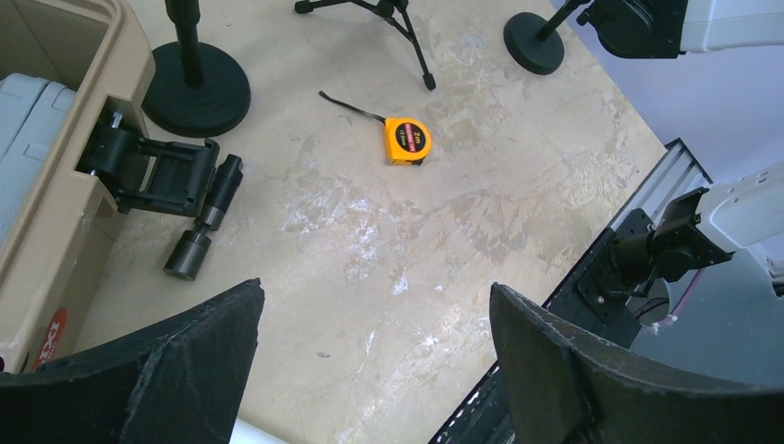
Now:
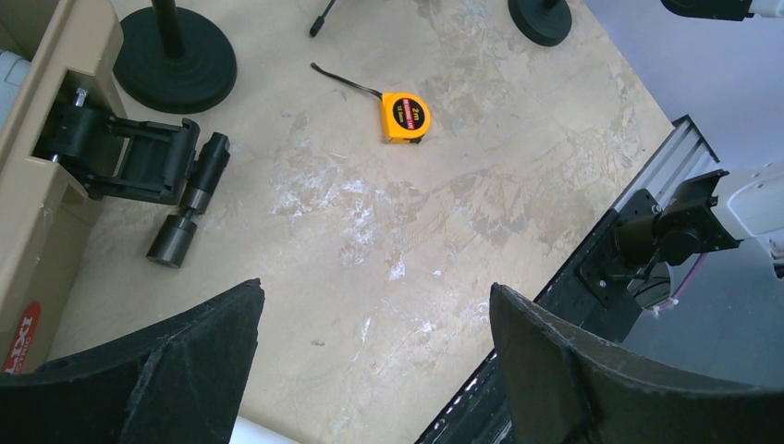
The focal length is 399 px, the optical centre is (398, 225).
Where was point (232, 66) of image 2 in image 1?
[246, 94]
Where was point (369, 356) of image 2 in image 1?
[373, 368]
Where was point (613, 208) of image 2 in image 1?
[609, 227]
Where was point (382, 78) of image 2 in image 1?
[385, 104]
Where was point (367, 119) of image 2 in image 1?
[371, 143]
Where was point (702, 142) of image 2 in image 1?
[694, 164]
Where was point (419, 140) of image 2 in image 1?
[420, 162]
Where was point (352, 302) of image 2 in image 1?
[357, 316]
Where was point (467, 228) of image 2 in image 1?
[467, 246]
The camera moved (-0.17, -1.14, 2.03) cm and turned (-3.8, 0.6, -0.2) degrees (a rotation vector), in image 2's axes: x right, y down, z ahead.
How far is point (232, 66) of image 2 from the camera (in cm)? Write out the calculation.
Same point in image 1: (246, 94)
Lens distortion: small
With the camera's turn undone = (246, 94) rotated by (3.8, -0.6, 0.2) degrees = (238, 63)
Parallax in x = 238 - 232 = 6 px, too small to triangulate
Depth by eye ≈ 39.8 cm
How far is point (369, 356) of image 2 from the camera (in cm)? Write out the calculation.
Same point in image 1: (373, 368)
Lens distortion: small
With the camera's turn undone = (373, 368) rotated by (3.8, -0.6, 0.2) degrees = (369, 339)
Parallax in y = 339 - 356 = -17 px
Pixels from centre = 339 - 225 = 114 px
Depth = (focal length × move down - pixels from centre × move ahead) / parallax = (399 × (-1.14) - 114 × 2.03) / (-17) = (-454.86 - 231.42) / (-17) = -686.28 / (-17) = 40.4 cm
